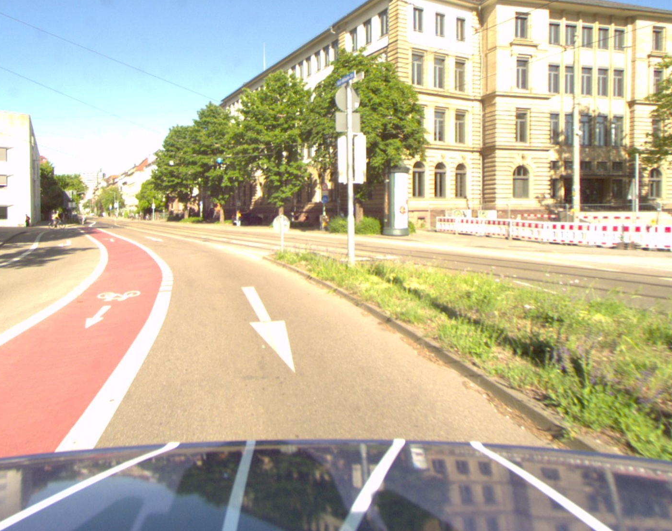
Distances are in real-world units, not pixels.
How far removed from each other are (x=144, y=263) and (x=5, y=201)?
148ft

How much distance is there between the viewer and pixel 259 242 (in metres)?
22.7

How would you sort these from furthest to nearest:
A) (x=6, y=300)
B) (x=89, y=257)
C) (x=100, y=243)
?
1. (x=100, y=243)
2. (x=89, y=257)
3. (x=6, y=300)

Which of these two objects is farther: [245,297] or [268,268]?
[268,268]

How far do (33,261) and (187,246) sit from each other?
23.7ft

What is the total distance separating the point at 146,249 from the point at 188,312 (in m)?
13.9

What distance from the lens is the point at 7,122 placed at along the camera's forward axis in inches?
1746

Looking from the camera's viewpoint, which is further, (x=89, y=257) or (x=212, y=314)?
(x=89, y=257)

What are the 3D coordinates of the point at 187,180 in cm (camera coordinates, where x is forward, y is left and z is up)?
(6229, 2209, 1254)

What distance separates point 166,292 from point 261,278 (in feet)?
8.75

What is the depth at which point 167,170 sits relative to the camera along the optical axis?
200ft

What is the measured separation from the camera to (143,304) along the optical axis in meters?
7.88

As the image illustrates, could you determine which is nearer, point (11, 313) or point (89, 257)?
point (11, 313)

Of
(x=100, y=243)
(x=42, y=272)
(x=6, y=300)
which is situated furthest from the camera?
(x=100, y=243)

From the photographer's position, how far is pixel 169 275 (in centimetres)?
1168

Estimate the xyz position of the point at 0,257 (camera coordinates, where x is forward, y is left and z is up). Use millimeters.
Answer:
(16500, 14156, 191)

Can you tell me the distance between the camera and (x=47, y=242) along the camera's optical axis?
23.5 m

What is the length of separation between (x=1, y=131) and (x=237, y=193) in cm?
3197

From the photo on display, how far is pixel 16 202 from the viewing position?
4593 centimetres

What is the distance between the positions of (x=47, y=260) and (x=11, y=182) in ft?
137

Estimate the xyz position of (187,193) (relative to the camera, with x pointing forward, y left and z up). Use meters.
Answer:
(65.65, 23.14, 11.20)

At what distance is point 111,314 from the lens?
23.4 feet

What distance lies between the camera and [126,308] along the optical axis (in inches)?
299
